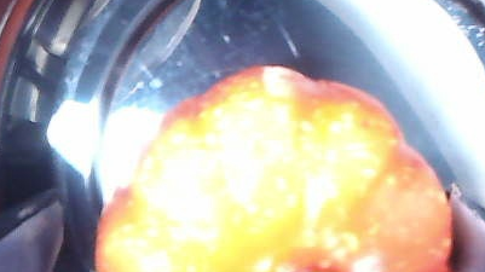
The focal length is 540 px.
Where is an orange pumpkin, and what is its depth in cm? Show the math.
Position in the image: (270, 223)
Endpoints: (99, 229), (450, 229)
Apparent span = 450 - 99 = 351 px
Actual span ≈ 6.7 cm
Depth = focal length * actual span / apparent span = 540 * 6.7 / 351 = 10.3 cm
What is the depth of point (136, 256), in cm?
9.8
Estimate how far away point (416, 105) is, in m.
0.160
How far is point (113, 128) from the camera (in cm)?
15.6
